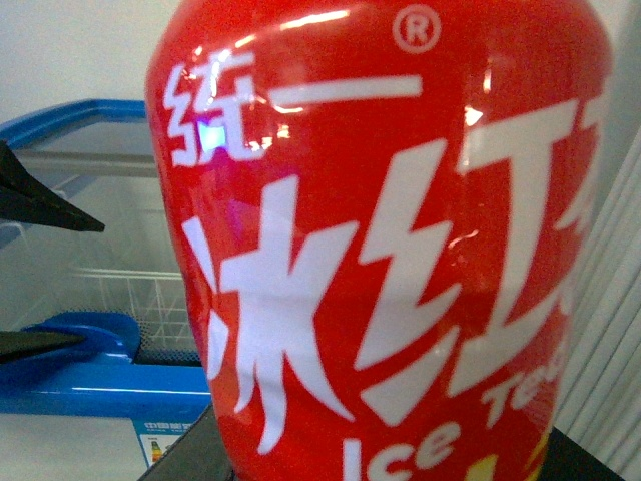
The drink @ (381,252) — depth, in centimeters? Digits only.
6.3
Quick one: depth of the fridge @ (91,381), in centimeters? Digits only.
27.7
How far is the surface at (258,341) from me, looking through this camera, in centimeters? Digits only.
6.8
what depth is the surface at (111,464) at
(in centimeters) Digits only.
31.3
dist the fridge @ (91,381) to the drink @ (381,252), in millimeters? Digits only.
289
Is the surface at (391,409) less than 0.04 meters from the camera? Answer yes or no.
No.
